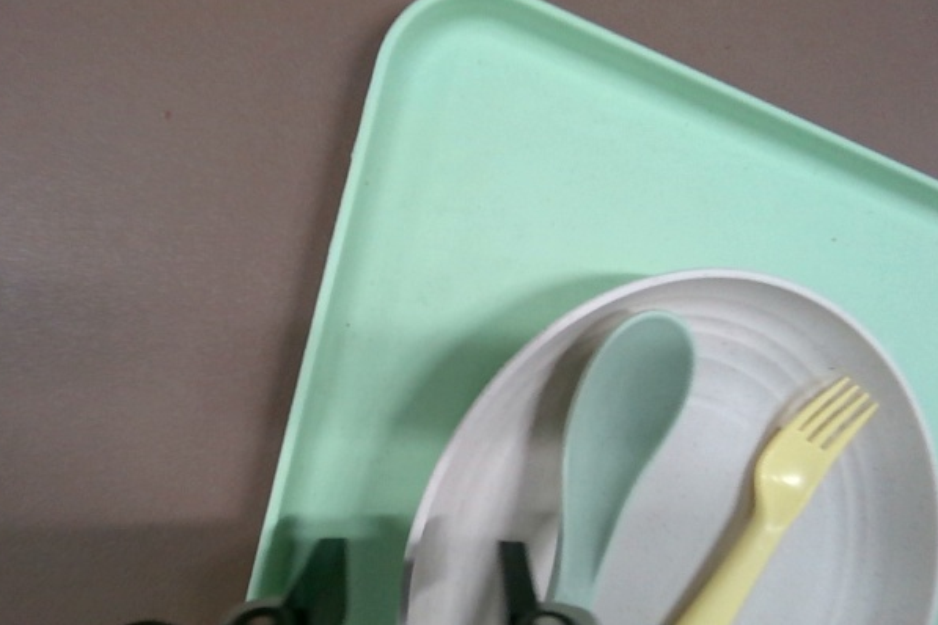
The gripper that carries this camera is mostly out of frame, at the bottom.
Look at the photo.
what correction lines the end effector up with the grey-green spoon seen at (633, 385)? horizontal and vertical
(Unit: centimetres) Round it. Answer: 6 centimeters right and 5 centimeters up
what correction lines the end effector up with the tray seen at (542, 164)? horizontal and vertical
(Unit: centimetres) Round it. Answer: 4 centimeters right and 12 centimeters up
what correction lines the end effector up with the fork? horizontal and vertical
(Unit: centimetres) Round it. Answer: 13 centimeters right and 3 centimeters up
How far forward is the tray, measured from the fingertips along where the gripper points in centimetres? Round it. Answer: 4 centimeters
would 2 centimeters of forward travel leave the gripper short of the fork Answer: yes
